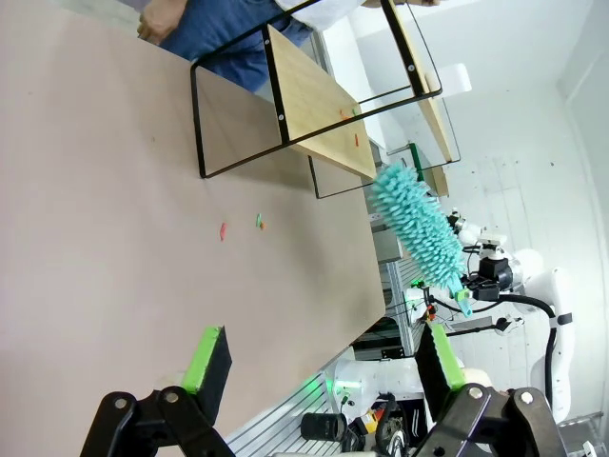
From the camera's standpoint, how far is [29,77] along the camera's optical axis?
0.880ft

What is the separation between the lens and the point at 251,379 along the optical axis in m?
0.509

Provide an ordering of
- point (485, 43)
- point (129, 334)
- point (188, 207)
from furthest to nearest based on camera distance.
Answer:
point (485, 43)
point (188, 207)
point (129, 334)

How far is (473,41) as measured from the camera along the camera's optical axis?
2448mm

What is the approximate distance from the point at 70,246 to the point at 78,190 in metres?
0.063

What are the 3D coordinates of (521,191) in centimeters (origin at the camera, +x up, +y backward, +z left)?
(45.5, -322.9, -237.1)

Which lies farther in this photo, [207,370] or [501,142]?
[501,142]

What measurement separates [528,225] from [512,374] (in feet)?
5.811

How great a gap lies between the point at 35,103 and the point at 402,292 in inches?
81.43

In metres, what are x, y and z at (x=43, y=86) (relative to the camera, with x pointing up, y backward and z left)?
(0.168, -0.285, 0.297)

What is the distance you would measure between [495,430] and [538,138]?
13.364ft

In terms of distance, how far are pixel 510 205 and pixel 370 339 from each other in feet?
7.564

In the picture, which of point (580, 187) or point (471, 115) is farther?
point (471, 115)

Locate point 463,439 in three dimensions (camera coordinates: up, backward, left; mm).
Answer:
(-54, -72, -41)

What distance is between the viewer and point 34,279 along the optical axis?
260 millimetres

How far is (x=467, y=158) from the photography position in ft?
11.530

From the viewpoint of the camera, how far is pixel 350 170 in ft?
2.123

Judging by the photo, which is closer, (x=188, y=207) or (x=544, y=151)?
(x=188, y=207)

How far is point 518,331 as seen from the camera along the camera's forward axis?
10.863 ft

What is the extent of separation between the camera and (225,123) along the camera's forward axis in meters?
0.587

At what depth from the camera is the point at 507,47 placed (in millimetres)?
2452

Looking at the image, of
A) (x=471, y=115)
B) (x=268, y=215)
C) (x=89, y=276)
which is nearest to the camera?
(x=89, y=276)

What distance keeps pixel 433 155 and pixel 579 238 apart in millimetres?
1910
